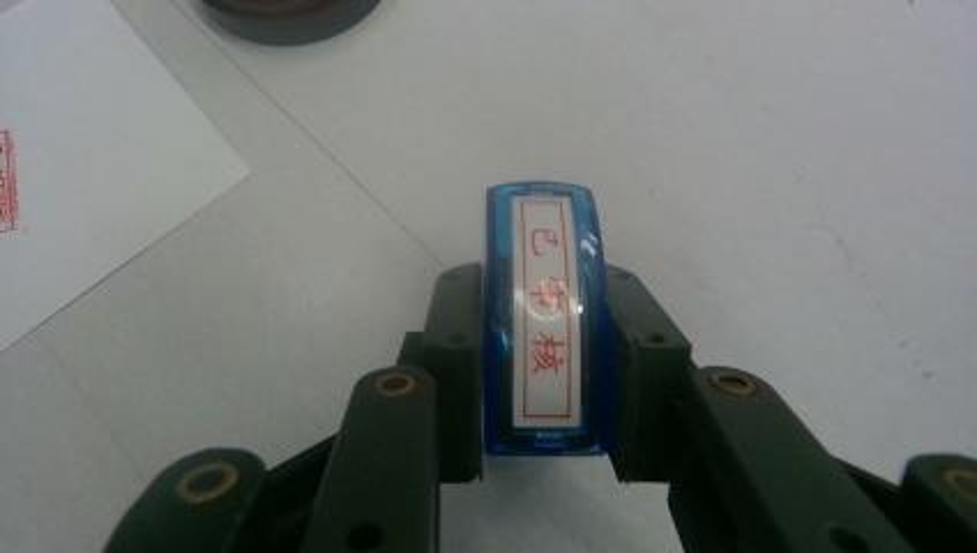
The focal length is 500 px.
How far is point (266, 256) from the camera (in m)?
0.142
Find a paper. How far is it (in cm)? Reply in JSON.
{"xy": [123, 160], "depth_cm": 15.2}
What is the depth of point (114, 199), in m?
0.148
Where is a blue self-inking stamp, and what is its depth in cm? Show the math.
Location: (547, 321)
Endpoints: (548, 183), (548, 452)
Apparent size = 452 - 183 = 269 px
Actual size ≈ 5.0 cm
Depth = focal length · actual size / apparent size = 500 · 5.0 / 269 = 9.3 cm
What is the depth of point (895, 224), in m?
0.145
